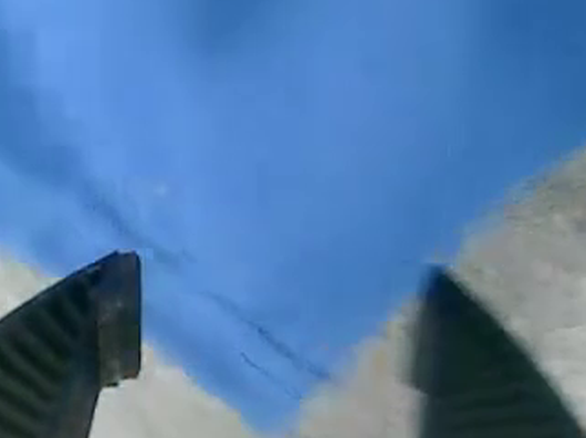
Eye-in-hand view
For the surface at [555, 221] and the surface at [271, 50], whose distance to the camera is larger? The surface at [555, 221]
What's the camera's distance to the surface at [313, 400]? 9.0 in
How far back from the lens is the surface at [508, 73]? 7.0 in
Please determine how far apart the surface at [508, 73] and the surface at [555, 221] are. 1.6 in
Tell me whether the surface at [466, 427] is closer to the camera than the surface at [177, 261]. Yep
